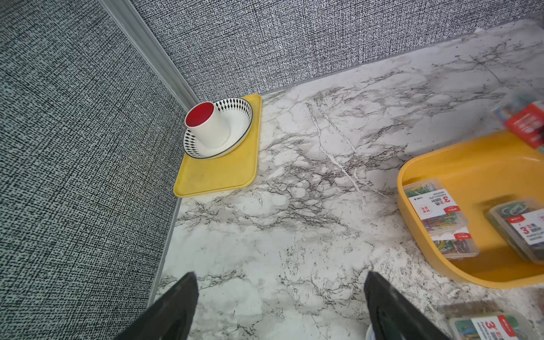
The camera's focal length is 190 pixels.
Camera distance of the spot at column 407, row 166 (centimeters)? A rough figure will do. Format: JSON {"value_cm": 28}
Camera distance of the spot at column 206, row 159 (centimeters)? A rough figure will do. Format: JSON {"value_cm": 49}
Camera distance of the spot at column 408, row 248 (centimeters)? A rough figure will do. Format: JSON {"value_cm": 28}
